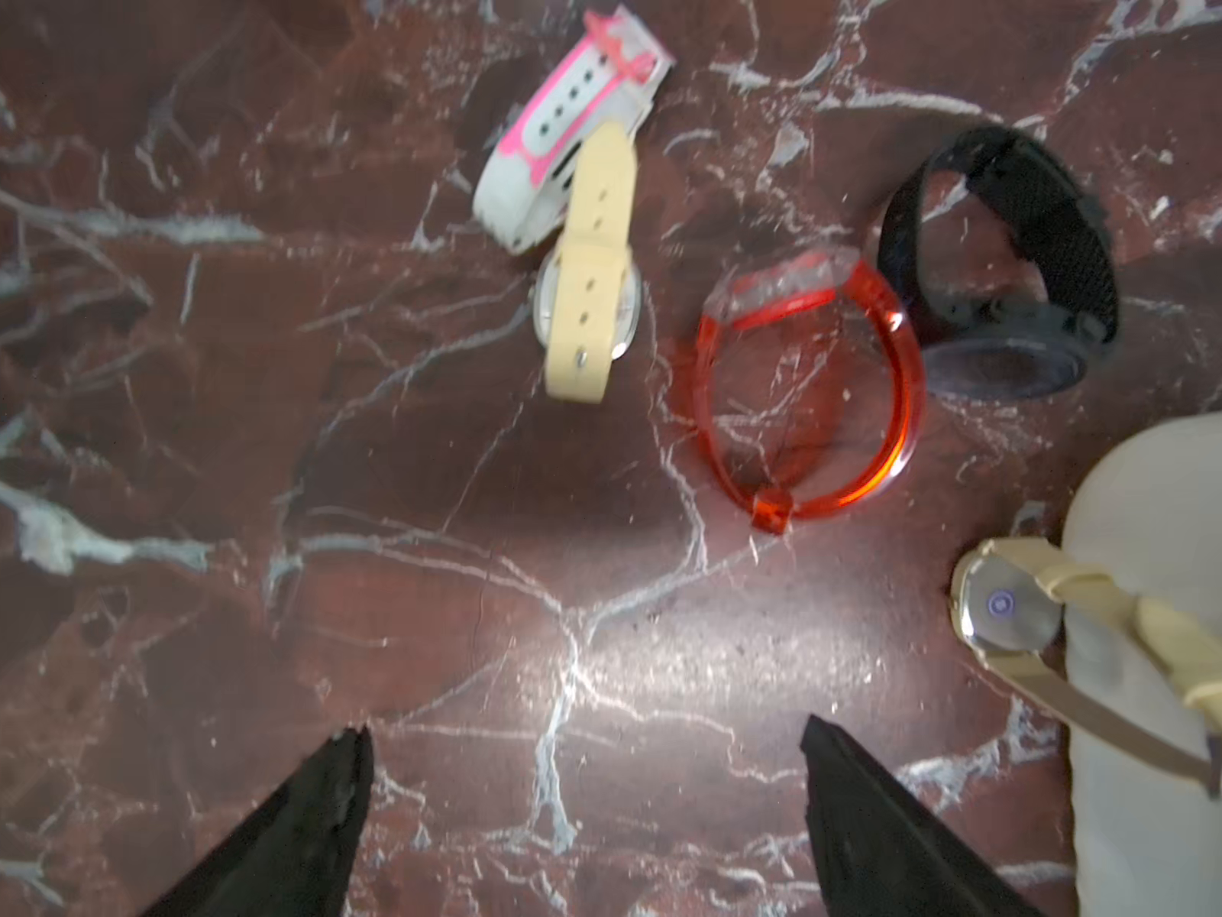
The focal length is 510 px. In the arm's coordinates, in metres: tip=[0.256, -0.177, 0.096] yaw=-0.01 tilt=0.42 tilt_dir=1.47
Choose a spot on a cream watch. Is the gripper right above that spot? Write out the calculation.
Cream watch: at (588, 302)
Spot straight below the gripper: (577, 598)
Offset right in the image ≈ 0.001 m
Offset up in the image ≈ 0.080 m
Image right, in the arm's axes = (cos(yaw), sin(yaw)) = (cos(-0.01), sin(-0.01)) = (1.000, -0.010)
Image up, in the arm's axes = (-sin(yaw), cos(yaw)) = (0.010, 1.000)
Move = offset right × image right + offset up × image up = 0.001 × (1.000, -0.010) + 0.080 × (0.010, 1.000) = (0.002, 0.080) m
Target = tip + move = (0.256, -0.177) + (0.002, 0.080) = (0.258, -0.097) m
Distance to move = √(0.002² + 0.080²) = 0.080 m
Lined up (within 0.02 m)? 0.080 ≥ 0.02, so no
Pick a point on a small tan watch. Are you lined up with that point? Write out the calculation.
Small tan watch: at (1008, 608)
Spot straight below the gripper: (577, 598)
Offset right in the image ≈ 0.144 m
Offset up in the image ≈ -0.002 m
Image right, in the arm's axes = (cos(yaw), sin(yaw)) = (cos(-0.01), sin(-0.01)) = (1.000, -0.010)
Image up, in the arm's axes = (-sin(yaw), cos(yaw)) = (0.010, 1.000)
Move = offset right × image right + offset up × image up = 0.144 × (1.000, -0.010) + (-0.002) × (0.010, 1.000) = (0.144, -0.003) m
Target = tip + move = (0.256, -0.177) + (0.144, -0.003) = (0.400, -0.180) m
Distance to move = √(0.144² + (-0.003)²) = 0.144 m
Lined up (within 0.02 m)? 0.144 ≥ 0.02, so no
